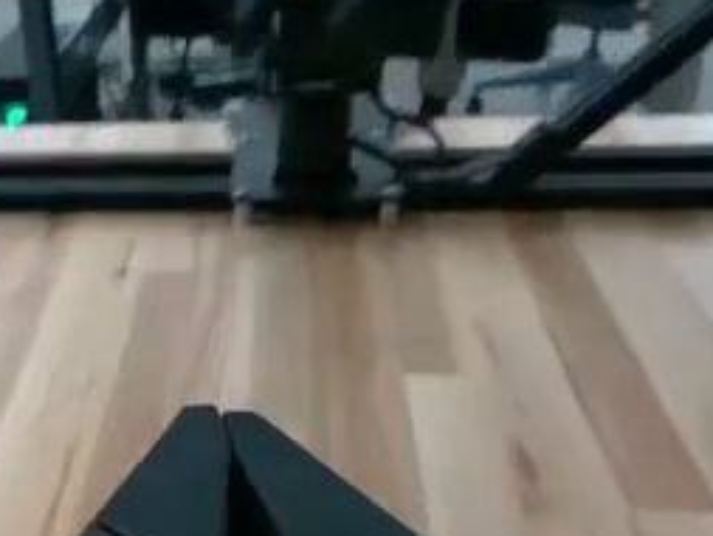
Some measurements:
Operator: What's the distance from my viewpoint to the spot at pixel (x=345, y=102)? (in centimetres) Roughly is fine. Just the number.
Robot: 69
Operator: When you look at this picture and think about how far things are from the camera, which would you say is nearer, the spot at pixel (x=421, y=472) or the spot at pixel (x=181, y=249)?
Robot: spot at pixel (x=421, y=472)
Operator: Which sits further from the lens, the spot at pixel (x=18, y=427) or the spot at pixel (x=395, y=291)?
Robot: spot at pixel (x=395, y=291)
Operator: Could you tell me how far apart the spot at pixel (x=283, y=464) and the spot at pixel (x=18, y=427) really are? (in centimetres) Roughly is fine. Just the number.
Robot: 44
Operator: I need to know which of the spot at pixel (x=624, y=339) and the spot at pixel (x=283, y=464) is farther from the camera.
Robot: spot at pixel (x=624, y=339)
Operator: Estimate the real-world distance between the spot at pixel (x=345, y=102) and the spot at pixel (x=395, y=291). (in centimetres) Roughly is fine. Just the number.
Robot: 15
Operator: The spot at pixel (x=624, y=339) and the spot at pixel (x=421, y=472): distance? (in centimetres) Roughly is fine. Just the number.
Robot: 18
